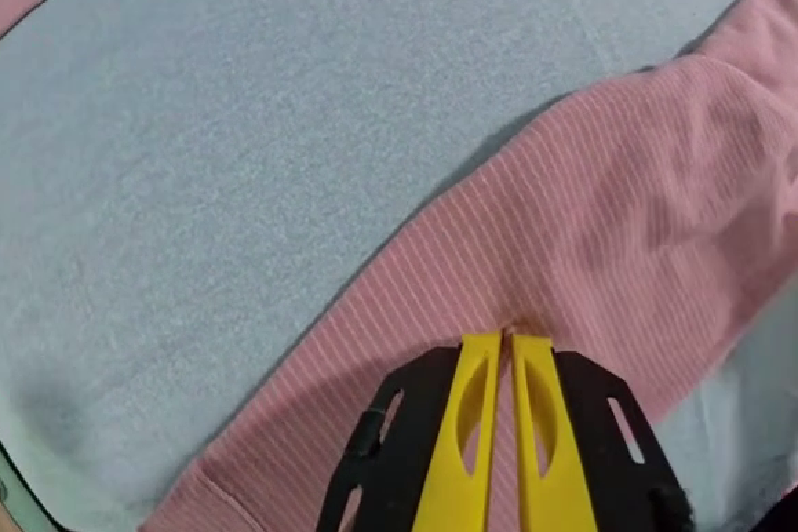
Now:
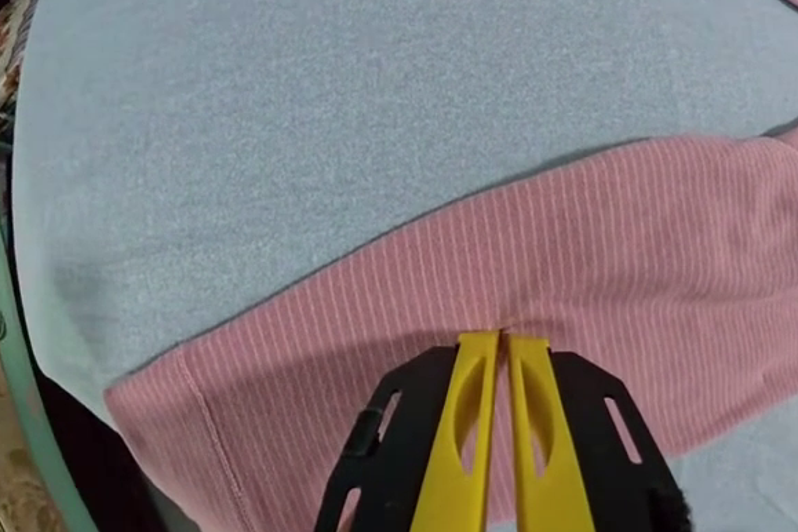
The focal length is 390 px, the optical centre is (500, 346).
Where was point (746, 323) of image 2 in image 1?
[719, 241]
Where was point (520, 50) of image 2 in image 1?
[427, 43]
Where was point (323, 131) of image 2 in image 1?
[257, 192]
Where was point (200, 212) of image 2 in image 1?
[163, 318]
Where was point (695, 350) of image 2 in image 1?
[682, 283]
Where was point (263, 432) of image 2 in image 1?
[310, 506]
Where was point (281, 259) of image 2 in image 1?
[264, 336]
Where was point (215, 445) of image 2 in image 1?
out of view
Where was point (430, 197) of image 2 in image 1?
[390, 222]
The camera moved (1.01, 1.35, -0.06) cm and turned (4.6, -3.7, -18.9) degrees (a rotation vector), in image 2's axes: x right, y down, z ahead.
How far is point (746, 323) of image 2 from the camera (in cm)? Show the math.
Same point in image 1: (719, 241)
Lens distortion: too large to triangulate
Depth by eye ≈ 18.0 cm
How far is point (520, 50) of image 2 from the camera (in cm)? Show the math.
Same point in image 1: (427, 43)
Lens distortion: too large to triangulate
Depth by eye ≈ 14.3 cm
